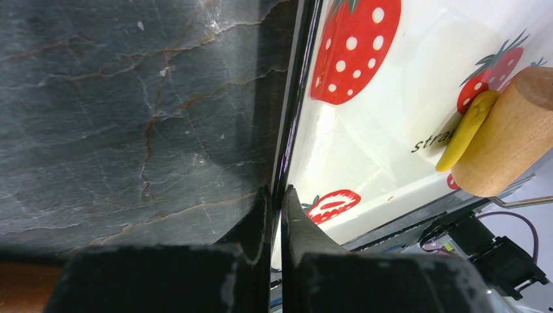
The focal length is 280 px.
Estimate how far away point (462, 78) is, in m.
0.167
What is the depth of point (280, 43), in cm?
9.5
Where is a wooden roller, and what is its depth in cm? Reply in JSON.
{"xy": [511, 141], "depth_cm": 18.4}
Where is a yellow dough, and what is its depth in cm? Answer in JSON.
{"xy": [478, 110], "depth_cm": 19.2}
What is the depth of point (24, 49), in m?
0.066
